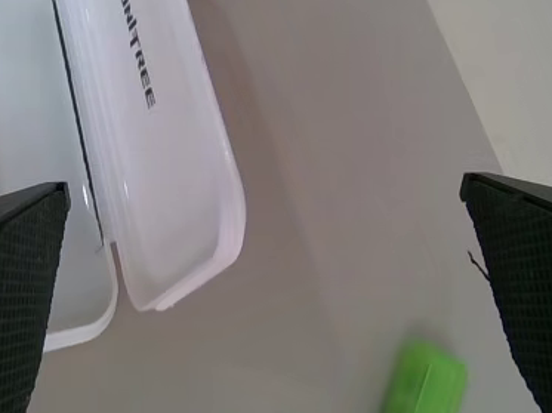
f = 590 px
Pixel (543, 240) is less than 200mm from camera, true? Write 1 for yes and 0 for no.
1

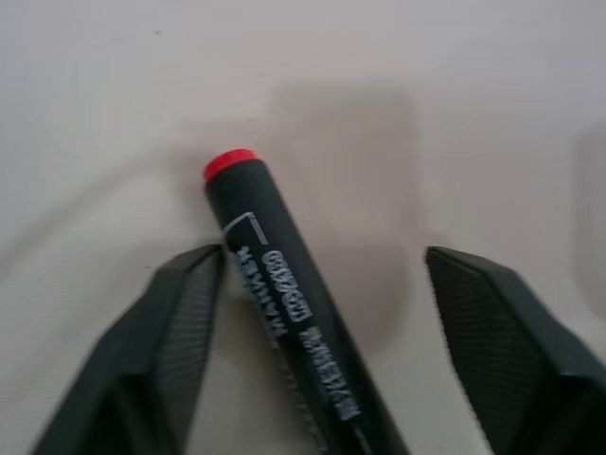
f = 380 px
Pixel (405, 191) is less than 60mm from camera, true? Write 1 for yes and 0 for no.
0

